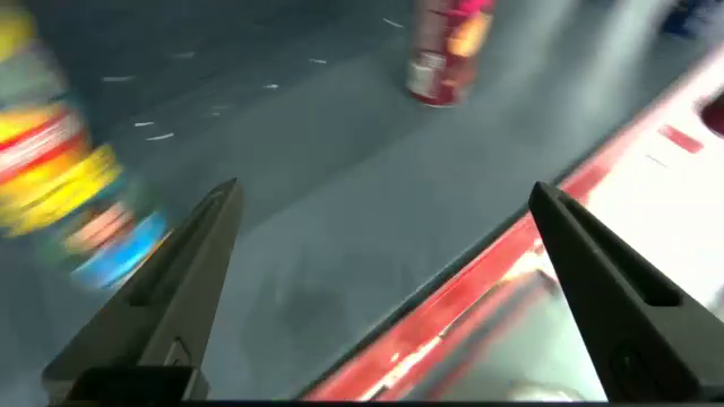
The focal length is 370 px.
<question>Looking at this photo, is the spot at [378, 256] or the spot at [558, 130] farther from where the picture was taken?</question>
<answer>the spot at [558, 130]</answer>
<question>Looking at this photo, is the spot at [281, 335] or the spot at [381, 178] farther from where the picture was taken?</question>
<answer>the spot at [381, 178]</answer>
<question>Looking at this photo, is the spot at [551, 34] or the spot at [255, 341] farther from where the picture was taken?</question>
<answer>the spot at [551, 34]</answer>
